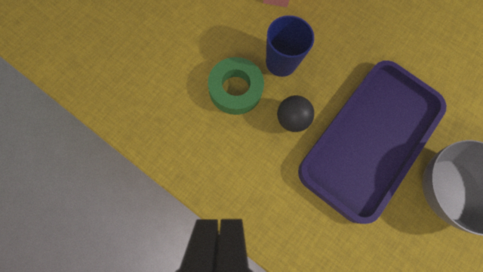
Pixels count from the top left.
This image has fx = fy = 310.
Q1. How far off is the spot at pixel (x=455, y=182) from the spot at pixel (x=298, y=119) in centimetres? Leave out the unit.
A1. 19

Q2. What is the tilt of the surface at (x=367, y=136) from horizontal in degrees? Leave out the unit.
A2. 0

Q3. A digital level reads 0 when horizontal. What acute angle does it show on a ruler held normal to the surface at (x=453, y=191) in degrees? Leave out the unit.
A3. 90

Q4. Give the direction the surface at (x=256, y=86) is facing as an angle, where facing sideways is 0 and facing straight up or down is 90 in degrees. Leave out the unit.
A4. 90

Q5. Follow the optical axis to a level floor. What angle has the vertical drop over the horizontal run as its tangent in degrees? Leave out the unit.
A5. 75

